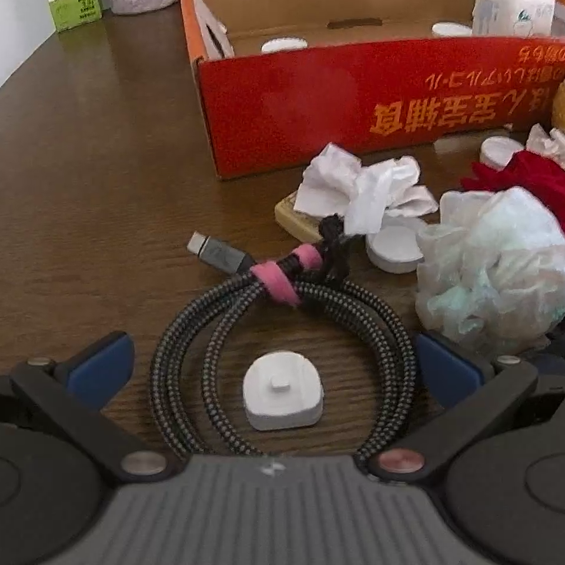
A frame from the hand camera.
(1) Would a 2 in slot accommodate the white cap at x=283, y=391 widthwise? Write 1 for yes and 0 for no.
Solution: 1
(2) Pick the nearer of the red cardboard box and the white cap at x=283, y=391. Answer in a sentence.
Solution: In this photo, of the red cardboard box and the white cap at x=283, y=391, the one closer to the camera is the white cap.
